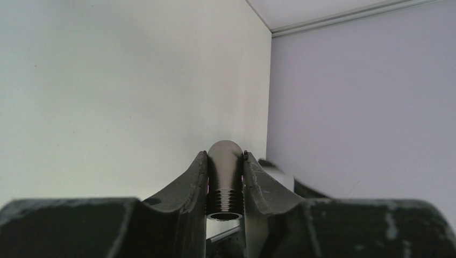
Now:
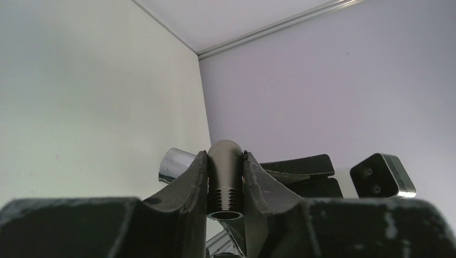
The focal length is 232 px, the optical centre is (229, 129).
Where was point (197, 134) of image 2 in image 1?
[256, 116]
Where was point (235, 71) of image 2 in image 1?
[310, 55]
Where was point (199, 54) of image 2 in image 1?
[273, 32]
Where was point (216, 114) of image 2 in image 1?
[279, 98]
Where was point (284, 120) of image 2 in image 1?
[354, 119]
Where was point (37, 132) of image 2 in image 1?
[117, 91]
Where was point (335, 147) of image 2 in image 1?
[410, 162]
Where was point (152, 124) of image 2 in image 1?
[217, 100]
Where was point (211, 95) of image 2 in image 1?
[277, 78]
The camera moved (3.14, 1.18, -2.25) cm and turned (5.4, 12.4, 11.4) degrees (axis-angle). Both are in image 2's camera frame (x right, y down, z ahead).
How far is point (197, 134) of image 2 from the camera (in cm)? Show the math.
In image 1: (256, 116)
Lens distortion: small
Corrected for the turn = (256, 116) rotated by (-5.4, -12.4, -11.4) degrees = (205, 138)
Parallax in x = 205 - 197 = 8 px, too small to triangulate
Estimated depth ≈ 82.4 cm
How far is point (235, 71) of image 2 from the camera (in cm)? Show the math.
In image 1: (310, 55)
Lens distortion: small
Corrected for the turn = (310, 55) rotated by (-5.4, -12.4, -11.4) degrees = (243, 72)
Parallax in x = 243 - 235 = 8 px, too small to triangulate
Estimated depth ≈ 97.3 cm
